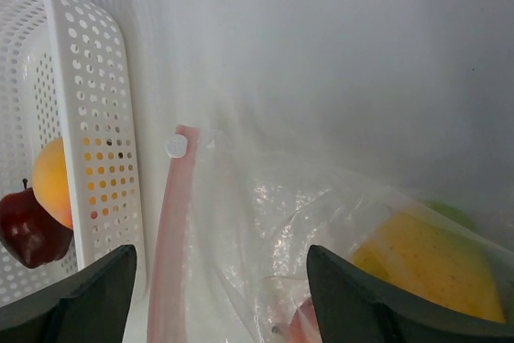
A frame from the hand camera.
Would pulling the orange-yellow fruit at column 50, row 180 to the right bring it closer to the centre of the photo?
yes
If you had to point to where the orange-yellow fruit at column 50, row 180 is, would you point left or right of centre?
left
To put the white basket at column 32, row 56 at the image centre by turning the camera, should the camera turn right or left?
left
